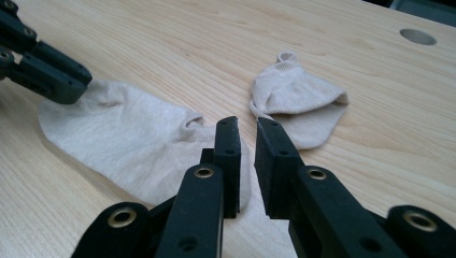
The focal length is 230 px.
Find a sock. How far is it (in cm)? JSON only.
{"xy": [297, 99], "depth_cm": 19.1}
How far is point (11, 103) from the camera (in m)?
0.197
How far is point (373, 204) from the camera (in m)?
0.158
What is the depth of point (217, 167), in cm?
7.2
